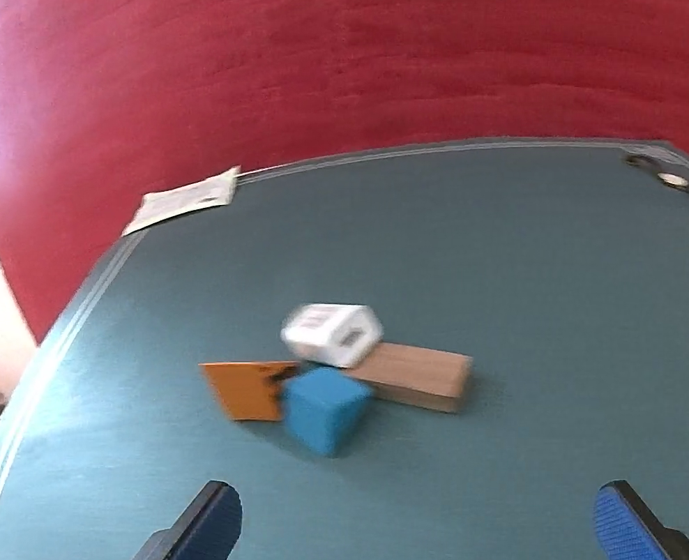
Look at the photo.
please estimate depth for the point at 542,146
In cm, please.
49.8 cm
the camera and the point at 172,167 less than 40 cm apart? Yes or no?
no
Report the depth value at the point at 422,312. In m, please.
0.255 m
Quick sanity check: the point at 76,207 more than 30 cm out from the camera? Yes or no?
yes
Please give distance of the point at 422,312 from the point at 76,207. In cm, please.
64.8 cm
